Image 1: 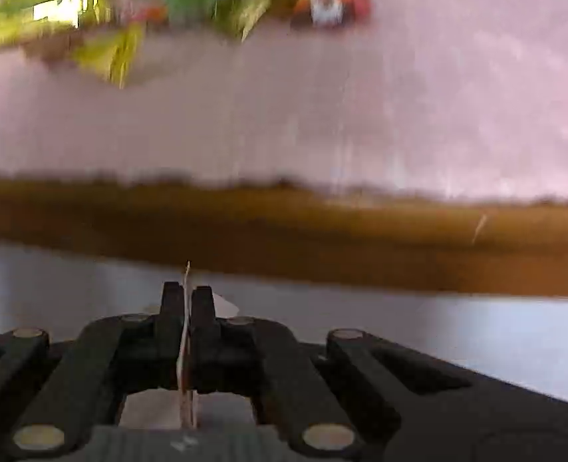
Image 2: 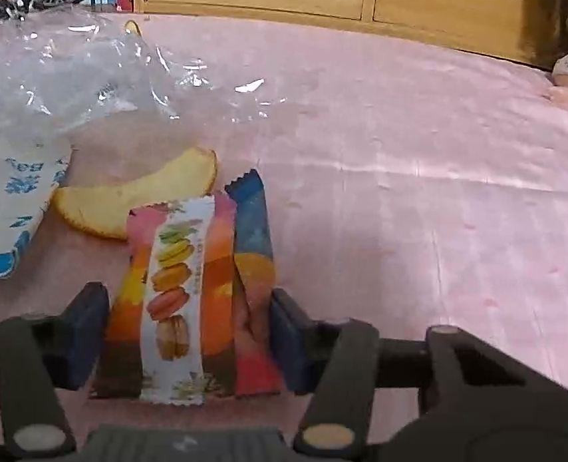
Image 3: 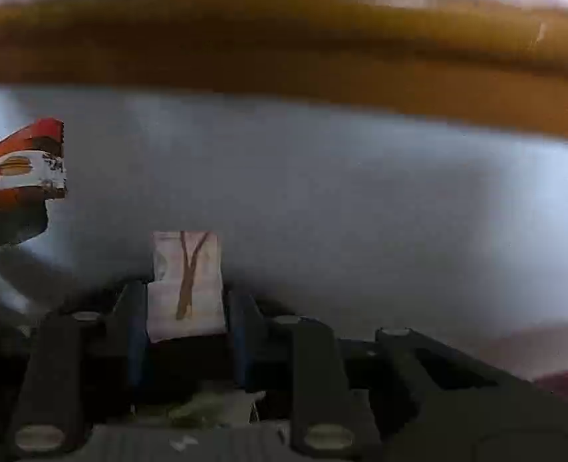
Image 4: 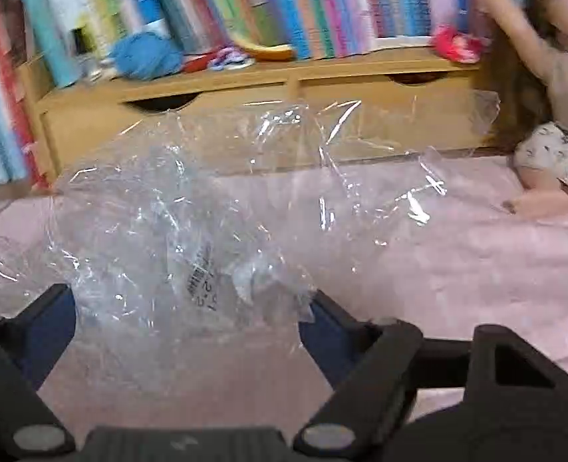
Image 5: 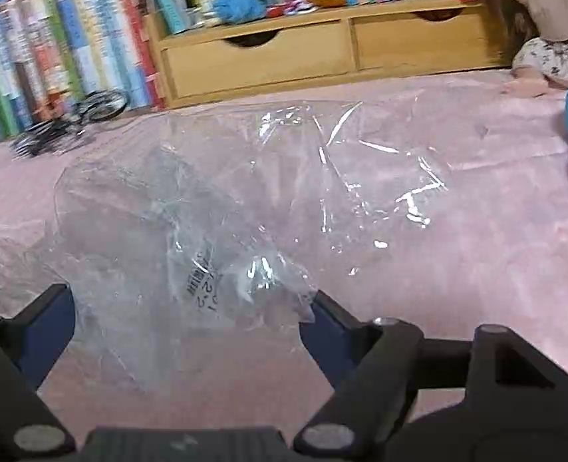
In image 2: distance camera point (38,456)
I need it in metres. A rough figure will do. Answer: 0.05 meters
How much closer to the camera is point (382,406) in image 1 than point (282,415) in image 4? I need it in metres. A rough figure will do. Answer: 0.16 meters
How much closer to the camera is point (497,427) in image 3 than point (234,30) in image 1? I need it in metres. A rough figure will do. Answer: 0.24 meters
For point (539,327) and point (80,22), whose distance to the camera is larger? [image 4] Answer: Point (80,22)
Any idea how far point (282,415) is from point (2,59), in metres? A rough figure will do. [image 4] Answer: 0.41 meters
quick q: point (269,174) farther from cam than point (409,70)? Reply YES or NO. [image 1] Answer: NO
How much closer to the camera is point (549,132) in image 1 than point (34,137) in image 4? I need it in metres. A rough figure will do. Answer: 0.24 meters
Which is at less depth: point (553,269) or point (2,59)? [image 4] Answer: Point (553,269)
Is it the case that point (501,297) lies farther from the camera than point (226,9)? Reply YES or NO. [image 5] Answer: NO
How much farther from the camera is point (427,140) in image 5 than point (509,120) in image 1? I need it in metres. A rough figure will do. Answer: 0.19 meters
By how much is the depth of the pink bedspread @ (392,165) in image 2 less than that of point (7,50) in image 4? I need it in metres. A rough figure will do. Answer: 0.13 meters
